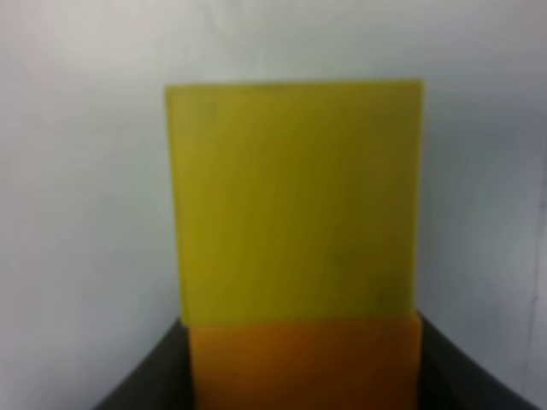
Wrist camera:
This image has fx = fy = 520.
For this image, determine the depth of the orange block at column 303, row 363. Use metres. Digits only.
0.096
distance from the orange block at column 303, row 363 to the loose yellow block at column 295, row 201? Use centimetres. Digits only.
3.0
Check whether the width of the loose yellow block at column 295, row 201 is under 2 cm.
no
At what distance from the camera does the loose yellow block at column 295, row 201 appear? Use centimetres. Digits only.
9.0
